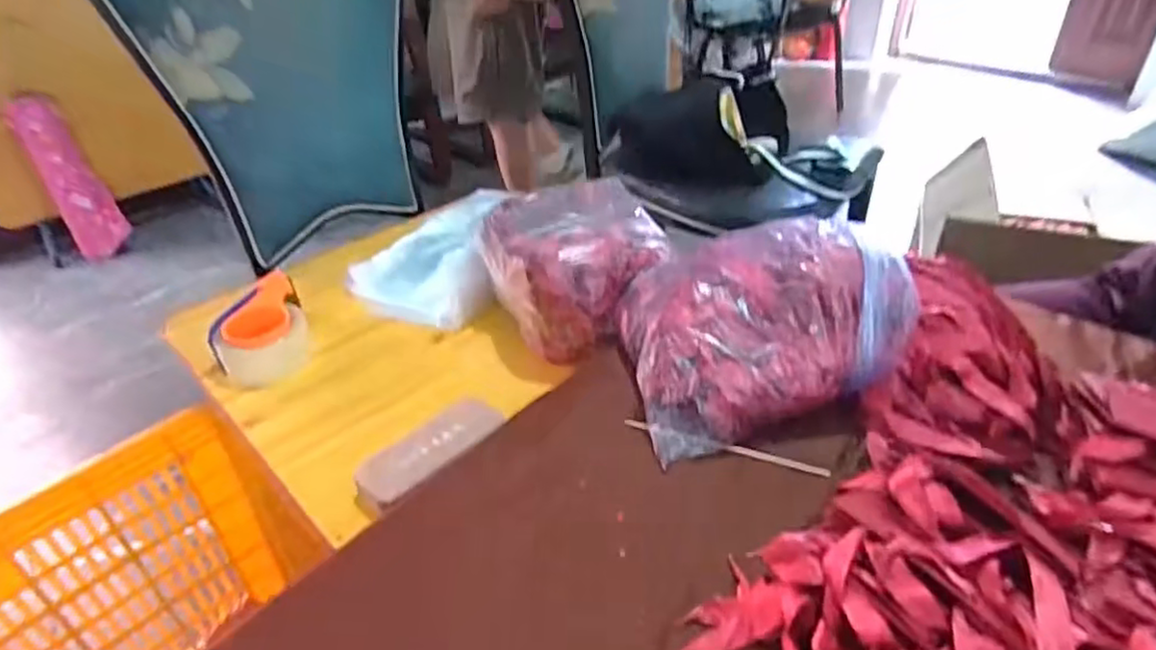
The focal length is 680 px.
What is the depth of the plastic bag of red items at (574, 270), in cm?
87.8
